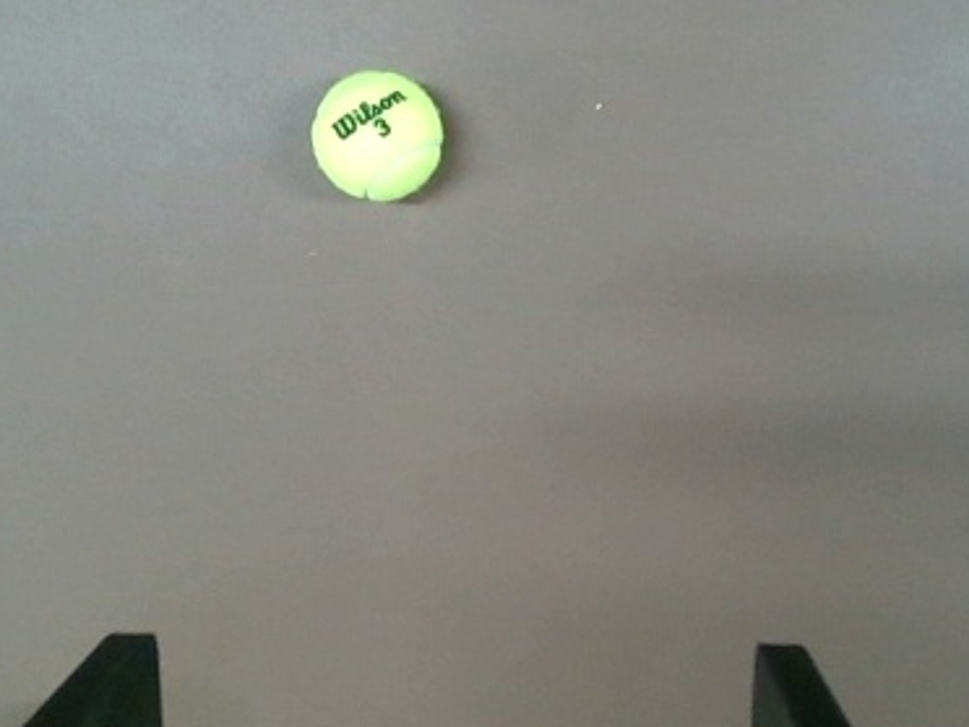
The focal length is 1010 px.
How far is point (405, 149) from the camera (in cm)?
52.0
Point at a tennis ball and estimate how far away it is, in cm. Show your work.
Location: (376, 131)
Edge pixels: (313, 136), (441, 136)
Size in the image = 441 - 313 = 128 px
Actual size ≈ 6.6 cm
Depth = focal length * actual size / size in the image = 1010 * 6.6 / 128 = 52.1 cm
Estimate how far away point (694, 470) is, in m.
0.607
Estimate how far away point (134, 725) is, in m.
0.145
